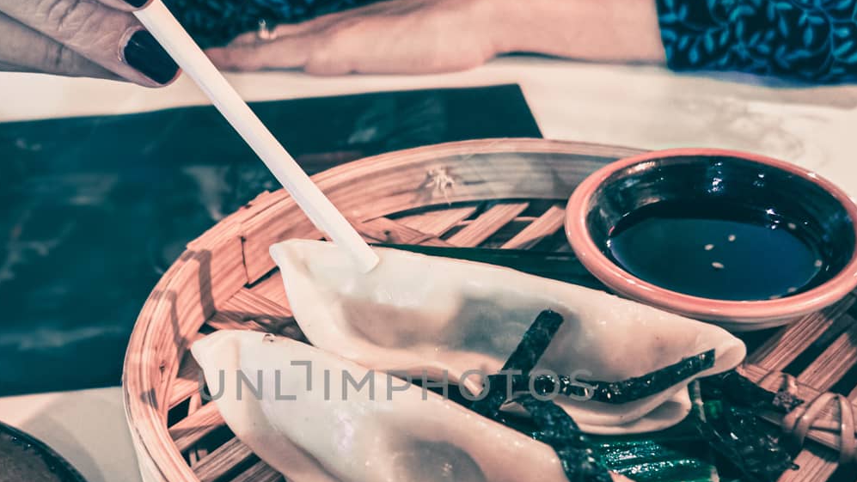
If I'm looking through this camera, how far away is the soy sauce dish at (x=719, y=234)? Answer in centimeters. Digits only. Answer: 25.6
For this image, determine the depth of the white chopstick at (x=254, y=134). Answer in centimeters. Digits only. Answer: 22.6
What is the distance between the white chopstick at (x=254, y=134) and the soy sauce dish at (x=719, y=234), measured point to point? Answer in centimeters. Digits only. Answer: 12.1
